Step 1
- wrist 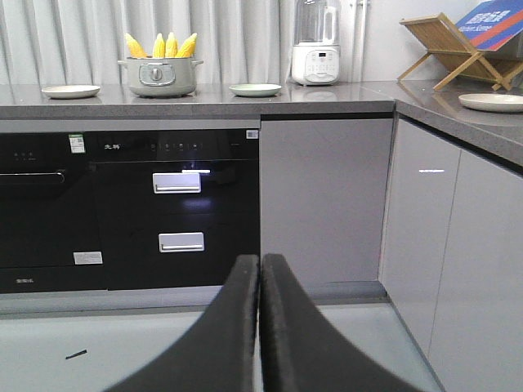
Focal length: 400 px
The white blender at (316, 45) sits 170.6 centimetres from the camera.
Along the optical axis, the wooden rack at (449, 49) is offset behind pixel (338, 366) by 158.9 centimetres.
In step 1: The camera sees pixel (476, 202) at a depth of 91.8 centimetres.
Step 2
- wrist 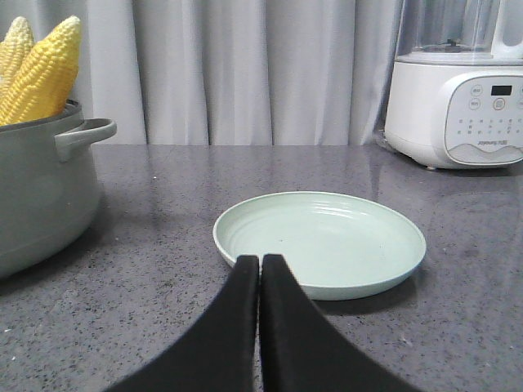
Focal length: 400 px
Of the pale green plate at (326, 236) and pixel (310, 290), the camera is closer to pixel (310, 290).
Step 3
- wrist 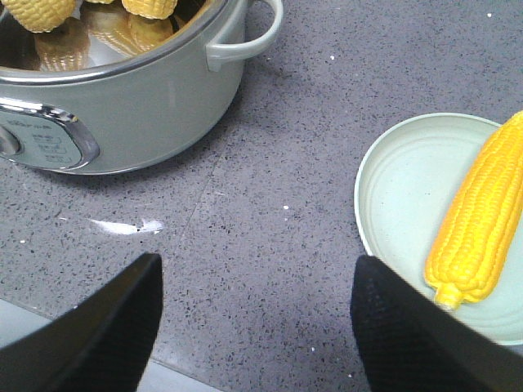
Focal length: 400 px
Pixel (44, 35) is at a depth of 33.2 centimetres.
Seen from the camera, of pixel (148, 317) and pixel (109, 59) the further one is pixel (109, 59).
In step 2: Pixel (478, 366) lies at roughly 26.7 centimetres from the camera.
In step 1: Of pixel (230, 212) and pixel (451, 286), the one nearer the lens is pixel (451, 286).
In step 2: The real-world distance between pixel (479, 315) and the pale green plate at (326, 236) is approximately 15.2 centimetres.
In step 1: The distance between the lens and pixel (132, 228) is 148.0 centimetres.
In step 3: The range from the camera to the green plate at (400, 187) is 36.2 centimetres.
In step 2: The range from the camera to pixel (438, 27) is 70.6 centimetres.
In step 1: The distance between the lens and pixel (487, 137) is 86.8 centimetres.
